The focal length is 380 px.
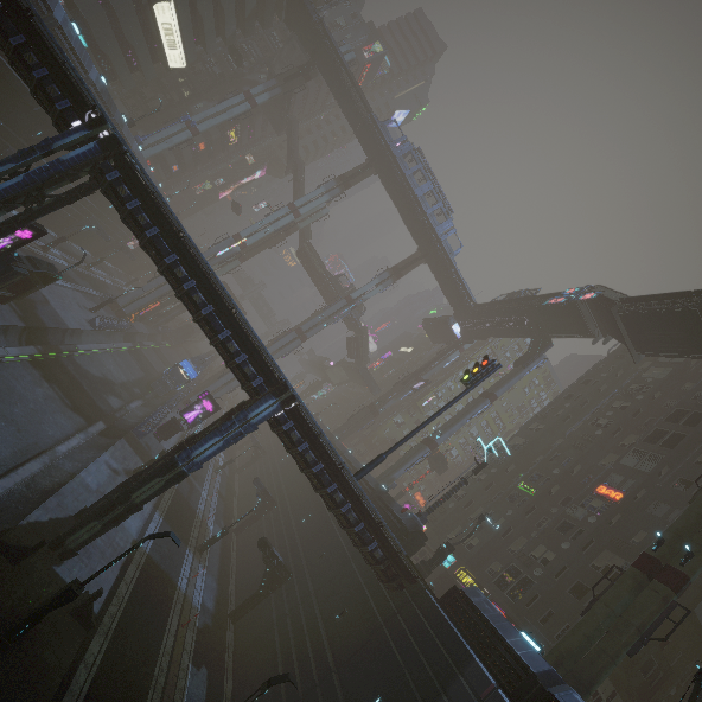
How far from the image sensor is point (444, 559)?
27.6 m

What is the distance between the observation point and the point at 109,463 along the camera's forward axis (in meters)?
24.9

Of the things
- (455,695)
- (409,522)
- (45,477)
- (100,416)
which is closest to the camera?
(455,695)

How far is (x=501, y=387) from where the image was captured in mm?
43783

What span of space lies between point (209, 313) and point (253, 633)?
21292 mm

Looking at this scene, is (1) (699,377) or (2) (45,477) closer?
(2) (45,477)

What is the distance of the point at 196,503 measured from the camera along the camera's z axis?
3393 centimetres

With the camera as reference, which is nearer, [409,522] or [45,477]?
[45,477]

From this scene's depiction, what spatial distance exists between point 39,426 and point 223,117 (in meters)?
46.3

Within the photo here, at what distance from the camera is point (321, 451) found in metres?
18.9

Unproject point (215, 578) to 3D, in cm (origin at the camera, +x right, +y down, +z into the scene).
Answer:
(-1005, 1685, 2812)

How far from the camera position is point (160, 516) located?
87.2ft

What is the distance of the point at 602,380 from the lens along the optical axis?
43.7 metres

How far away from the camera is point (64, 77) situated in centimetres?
1555

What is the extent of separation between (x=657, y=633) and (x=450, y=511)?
678 inches

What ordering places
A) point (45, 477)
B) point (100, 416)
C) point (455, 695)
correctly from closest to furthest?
1. point (455, 695)
2. point (45, 477)
3. point (100, 416)

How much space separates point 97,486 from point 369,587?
16.9m

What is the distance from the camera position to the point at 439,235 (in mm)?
54743

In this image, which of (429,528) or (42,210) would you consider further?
(429,528)

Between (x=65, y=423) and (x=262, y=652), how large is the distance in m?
19.2

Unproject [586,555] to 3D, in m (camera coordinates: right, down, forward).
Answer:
(17.73, 15.43, 28.24)

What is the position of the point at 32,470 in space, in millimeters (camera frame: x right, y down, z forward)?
(-15608, 5862, 18769)

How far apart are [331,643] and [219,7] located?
66.6 m
